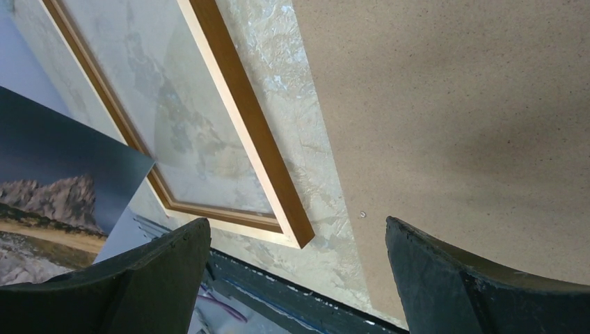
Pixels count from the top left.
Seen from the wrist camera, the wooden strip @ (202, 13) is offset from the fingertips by 6.7 centimeters left.
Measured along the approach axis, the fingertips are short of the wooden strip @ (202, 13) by 14.1 centimeters.
